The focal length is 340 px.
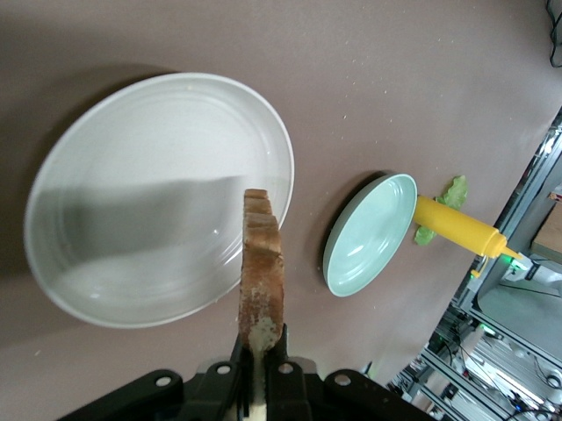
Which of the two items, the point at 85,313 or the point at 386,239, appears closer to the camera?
the point at 85,313

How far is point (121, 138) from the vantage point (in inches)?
8.34

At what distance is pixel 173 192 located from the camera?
25.9cm

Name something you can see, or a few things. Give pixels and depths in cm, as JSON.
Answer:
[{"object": "plate", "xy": [132, 210], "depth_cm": 24.2}, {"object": "slice", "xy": [262, 273], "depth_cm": 13.7}]

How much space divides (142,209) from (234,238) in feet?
0.321

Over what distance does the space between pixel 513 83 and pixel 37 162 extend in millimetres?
808

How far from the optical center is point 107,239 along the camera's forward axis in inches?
9.43

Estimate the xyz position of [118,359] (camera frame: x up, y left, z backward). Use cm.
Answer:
(-13.2, 15.1, -30.7)

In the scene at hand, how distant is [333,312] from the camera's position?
1.951 feet

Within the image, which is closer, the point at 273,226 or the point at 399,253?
the point at 273,226

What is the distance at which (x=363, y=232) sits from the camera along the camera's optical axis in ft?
1.684

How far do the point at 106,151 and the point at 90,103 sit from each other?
0.028m

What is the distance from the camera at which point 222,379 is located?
0.368 feet

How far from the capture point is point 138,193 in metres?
0.239

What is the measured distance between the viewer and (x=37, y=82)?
17.9 centimetres

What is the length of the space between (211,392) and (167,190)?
0.180 metres

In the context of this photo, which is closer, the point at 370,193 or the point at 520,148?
the point at 370,193

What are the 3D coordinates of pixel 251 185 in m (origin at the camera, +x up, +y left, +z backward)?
(0.026, 0.029, -0.308)
